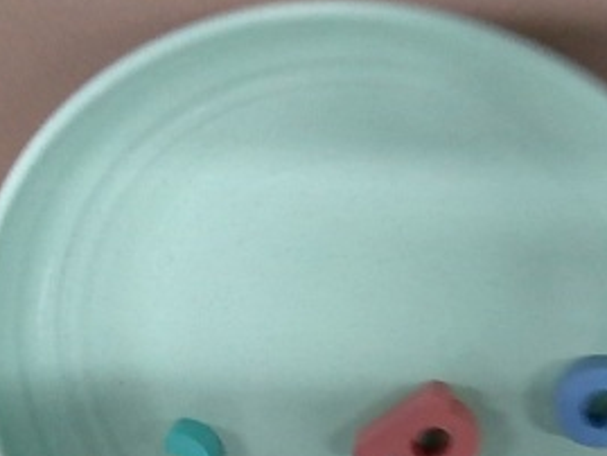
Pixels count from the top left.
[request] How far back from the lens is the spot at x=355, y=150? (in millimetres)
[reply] Around 213 millimetres.
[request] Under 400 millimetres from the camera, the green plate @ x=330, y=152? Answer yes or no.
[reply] yes
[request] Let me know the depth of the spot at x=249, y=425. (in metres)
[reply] Around 0.243 metres.
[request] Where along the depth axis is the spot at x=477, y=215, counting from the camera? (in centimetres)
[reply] Roughly 21.3 centimetres from the viewpoint.
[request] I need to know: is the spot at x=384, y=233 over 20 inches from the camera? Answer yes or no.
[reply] no
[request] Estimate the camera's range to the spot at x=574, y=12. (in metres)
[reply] Approximately 0.201 metres.
